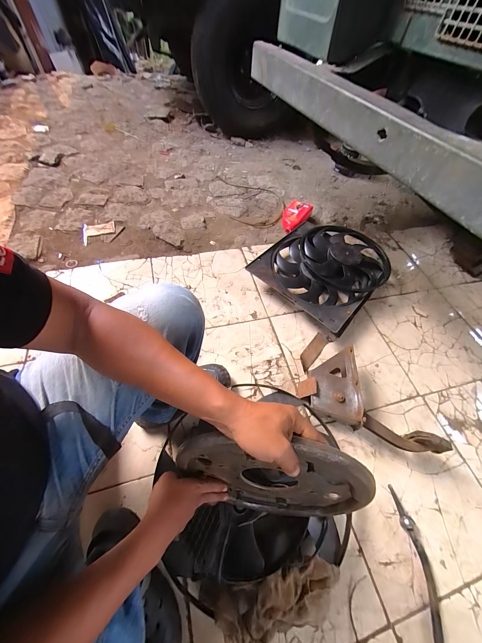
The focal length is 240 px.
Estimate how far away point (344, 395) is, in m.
0.721
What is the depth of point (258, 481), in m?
0.379
